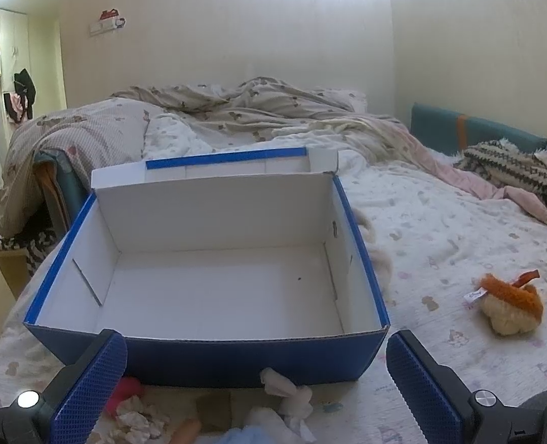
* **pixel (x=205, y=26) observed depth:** 152.3 centimetres.
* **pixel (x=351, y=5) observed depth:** 156.2 centimetres.
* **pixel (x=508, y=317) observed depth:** 29.7 centimetres.
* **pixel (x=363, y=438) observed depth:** 22.7 centimetres.
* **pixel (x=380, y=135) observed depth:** 115.3 centimetres.
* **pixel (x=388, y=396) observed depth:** 26.9 centimetres.
